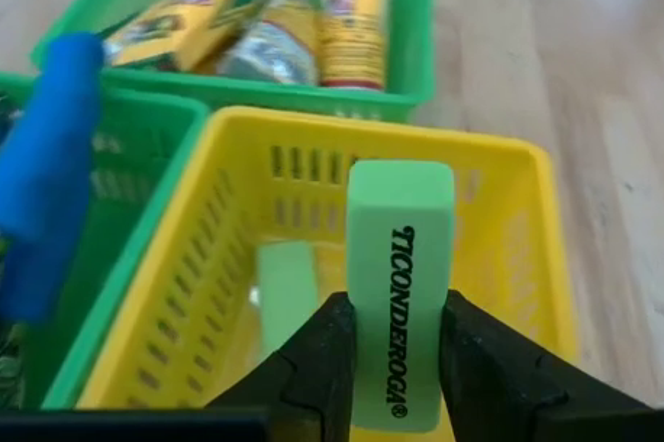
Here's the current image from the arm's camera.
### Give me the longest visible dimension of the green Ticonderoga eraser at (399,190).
5.9 cm

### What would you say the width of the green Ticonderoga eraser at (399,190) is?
1.9 cm

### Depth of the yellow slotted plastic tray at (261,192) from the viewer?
18.0 cm

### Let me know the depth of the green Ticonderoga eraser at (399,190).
8.8 cm

